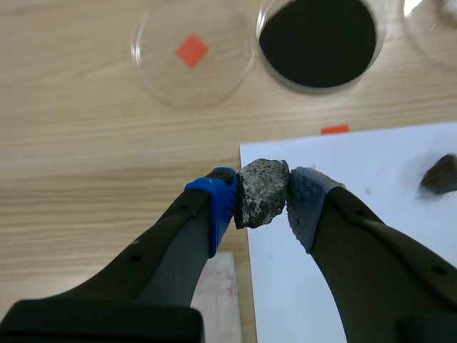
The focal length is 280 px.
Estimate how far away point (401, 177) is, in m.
0.19
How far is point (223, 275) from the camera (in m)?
0.19
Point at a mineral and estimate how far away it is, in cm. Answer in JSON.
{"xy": [262, 194], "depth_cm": 12.7}
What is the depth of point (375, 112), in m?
0.19
